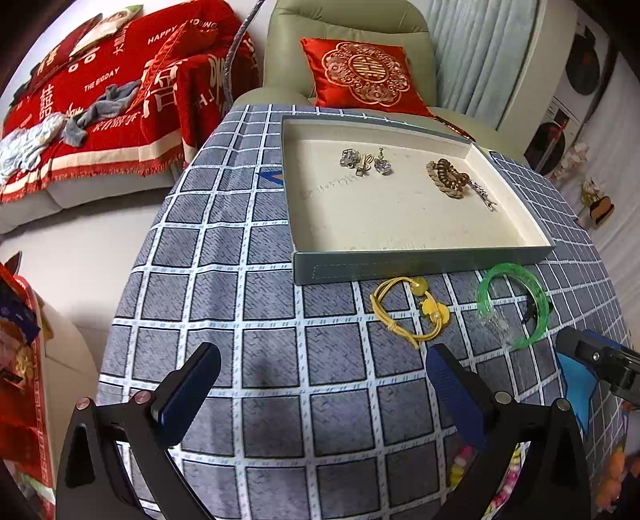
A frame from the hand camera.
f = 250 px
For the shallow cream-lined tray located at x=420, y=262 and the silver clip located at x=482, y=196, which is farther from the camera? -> silver clip
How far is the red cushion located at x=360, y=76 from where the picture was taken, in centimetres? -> 60.9
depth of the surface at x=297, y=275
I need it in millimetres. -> 154
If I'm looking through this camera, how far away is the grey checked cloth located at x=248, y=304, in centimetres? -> 15.6
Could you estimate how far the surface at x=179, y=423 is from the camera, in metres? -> 0.063
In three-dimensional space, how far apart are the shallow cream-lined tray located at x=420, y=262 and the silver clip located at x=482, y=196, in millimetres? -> 191
